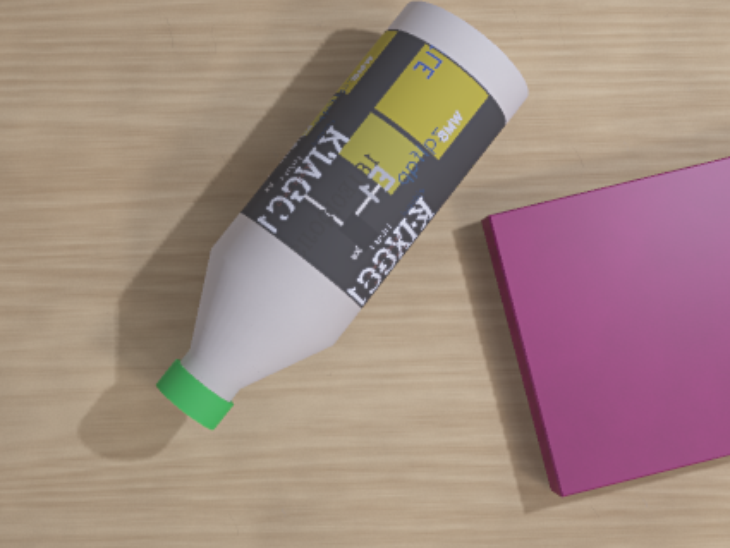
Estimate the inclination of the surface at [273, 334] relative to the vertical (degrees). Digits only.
54

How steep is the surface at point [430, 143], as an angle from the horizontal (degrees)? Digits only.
24

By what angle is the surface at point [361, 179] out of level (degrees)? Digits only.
1

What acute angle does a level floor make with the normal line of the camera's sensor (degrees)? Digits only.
86

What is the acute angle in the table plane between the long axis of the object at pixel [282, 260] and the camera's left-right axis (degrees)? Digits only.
52

